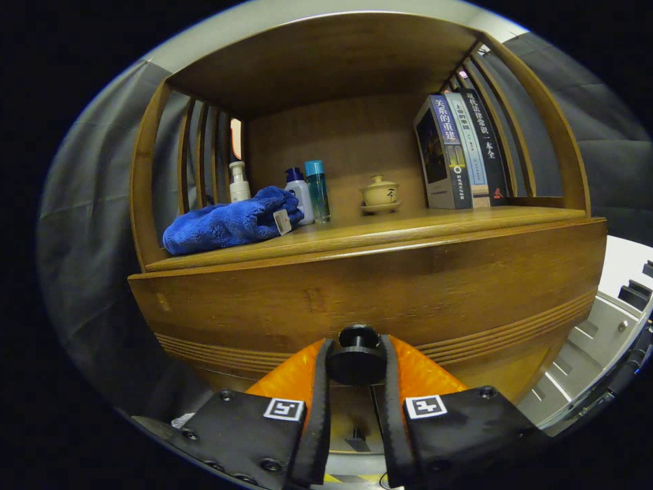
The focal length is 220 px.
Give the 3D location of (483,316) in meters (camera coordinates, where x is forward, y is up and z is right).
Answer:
(0.135, -0.065, 0.122)

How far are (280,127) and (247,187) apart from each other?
241 mm

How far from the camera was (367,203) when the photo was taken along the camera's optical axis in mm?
469

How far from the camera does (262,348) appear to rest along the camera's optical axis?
17.8 centimetres

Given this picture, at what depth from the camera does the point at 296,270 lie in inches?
6.30

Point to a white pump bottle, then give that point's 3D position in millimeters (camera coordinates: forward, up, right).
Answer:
(239, 182), at (471, 164, -205)

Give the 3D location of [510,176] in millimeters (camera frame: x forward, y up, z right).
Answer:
(270, 143, 310)

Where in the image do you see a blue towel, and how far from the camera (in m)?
(226, 221), 0.246 m

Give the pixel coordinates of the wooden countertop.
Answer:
[420,224]

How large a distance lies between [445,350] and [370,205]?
37.8 centimetres

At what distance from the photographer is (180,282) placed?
19.1cm

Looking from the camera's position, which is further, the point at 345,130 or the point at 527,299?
the point at 345,130

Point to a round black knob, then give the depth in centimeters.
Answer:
(357, 355), 11.0 centimeters

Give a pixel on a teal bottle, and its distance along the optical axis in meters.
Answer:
(317, 189), 0.476 meters

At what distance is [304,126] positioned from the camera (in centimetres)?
53.4

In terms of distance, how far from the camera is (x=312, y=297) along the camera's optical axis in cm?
16.0

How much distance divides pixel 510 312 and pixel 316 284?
0.164 meters

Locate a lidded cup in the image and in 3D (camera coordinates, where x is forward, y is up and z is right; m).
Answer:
[380, 193], at (0.446, 0.125, 0.111)

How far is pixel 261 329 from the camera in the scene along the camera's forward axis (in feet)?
0.572

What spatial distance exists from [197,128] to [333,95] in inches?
14.29

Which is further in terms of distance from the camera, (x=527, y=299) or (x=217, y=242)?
(x=217, y=242)

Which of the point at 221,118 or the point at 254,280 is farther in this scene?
the point at 221,118

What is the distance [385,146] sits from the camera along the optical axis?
0.508 meters
